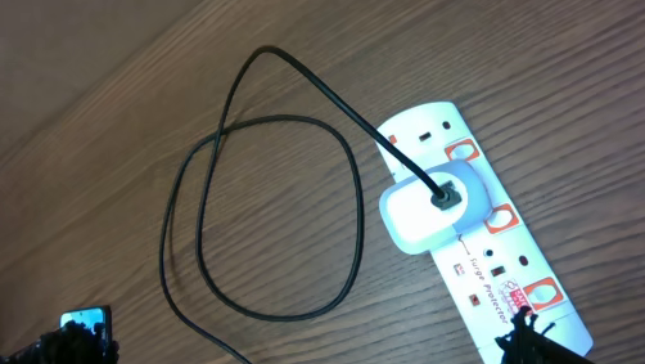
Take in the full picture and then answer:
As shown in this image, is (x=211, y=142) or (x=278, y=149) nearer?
(x=278, y=149)

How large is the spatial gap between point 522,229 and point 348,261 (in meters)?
0.14

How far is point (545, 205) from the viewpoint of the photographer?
0.30 m

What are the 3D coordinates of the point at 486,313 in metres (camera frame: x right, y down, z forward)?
(0.110, 0.088, 0.281)

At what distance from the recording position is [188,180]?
17.30 inches

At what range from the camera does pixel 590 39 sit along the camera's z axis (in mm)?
313

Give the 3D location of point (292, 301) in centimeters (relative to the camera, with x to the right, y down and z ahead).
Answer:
(-2.7, 10.6, 36.5)

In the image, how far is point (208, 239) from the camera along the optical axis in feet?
1.36

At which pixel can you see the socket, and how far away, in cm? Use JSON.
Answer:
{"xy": [482, 255], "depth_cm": 28.7}

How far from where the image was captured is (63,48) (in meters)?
0.47

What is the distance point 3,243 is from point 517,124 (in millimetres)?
646

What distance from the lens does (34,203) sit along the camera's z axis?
53.9 cm

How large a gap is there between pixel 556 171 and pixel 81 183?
51.2 centimetres

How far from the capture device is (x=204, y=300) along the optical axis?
1.315 feet

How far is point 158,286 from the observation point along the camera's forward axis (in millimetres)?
428

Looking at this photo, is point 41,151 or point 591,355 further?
point 41,151

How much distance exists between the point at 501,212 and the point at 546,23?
154 mm

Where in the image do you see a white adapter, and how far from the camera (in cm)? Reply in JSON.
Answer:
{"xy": [423, 212], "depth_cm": 27.8}

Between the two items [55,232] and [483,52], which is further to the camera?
[55,232]
